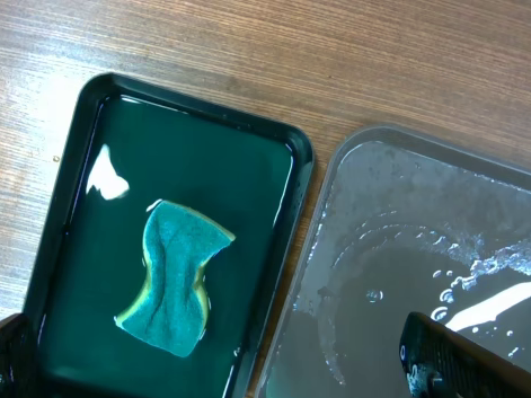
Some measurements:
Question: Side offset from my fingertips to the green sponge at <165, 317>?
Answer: 44 millimeters to the left.

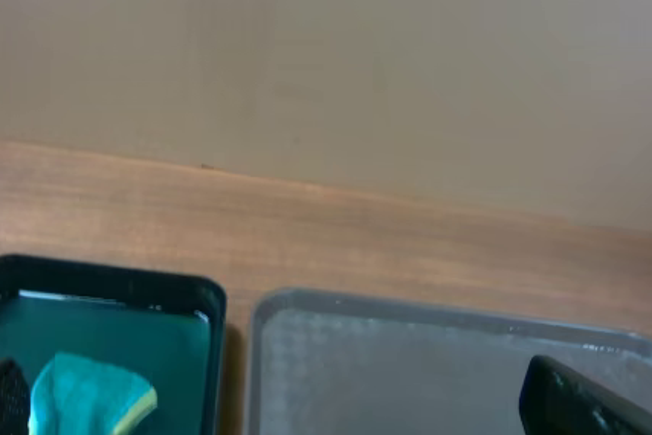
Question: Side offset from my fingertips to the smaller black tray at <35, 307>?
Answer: 188 millimeters to the left.

